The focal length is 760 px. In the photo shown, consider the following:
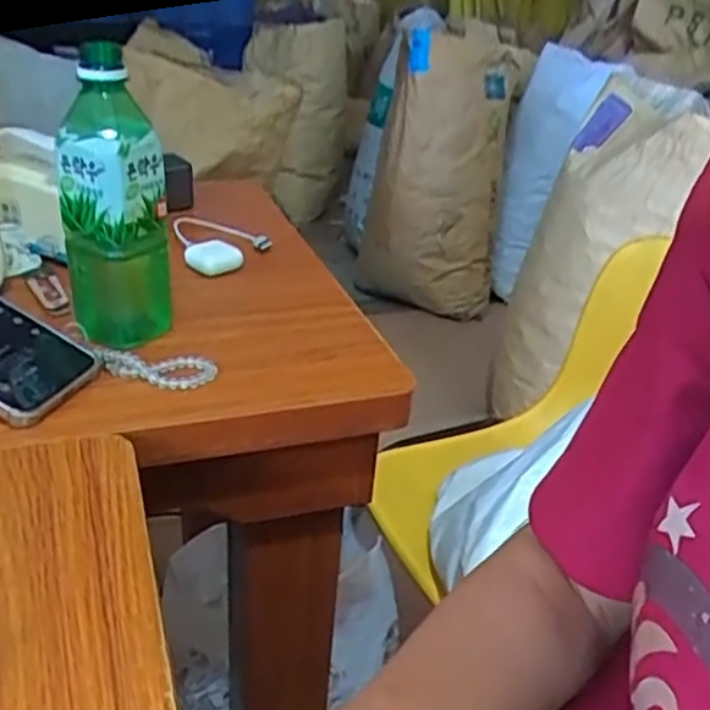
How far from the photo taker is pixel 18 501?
398 millimetres

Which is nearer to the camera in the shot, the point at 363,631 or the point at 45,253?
the point at 45,253

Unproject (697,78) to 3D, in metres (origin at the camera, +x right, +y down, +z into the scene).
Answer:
(0.908, -0.732, 2.049)

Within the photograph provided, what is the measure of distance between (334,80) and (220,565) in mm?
1446

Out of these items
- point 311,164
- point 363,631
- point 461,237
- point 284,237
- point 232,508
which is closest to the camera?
point 232,508

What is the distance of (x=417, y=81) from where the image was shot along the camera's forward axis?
163.0 cm

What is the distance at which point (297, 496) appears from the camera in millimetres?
564

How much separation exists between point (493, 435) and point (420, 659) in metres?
0.686

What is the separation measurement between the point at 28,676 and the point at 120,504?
10.9 centimetres

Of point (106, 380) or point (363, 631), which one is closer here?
point (106, 380)

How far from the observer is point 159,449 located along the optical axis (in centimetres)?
47.6

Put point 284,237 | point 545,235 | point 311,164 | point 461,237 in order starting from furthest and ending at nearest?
point 311,164
point 461,237
point 545,235
point 284,237

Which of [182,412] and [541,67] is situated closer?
[182,412]

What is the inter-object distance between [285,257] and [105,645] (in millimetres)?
435

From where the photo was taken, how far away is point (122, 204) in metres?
0.492

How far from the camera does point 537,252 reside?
4.135 ft

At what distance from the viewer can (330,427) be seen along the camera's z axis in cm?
51.5

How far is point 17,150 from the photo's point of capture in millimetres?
663

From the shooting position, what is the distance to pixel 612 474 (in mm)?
296

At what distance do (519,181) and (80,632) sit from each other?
167.0cm

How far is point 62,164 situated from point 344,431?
0.258 metres

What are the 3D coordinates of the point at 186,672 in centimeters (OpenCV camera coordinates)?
(-18.8, 35.5, 83.0)

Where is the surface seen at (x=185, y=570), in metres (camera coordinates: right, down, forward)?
(-0.185, 0.235, 0.814)
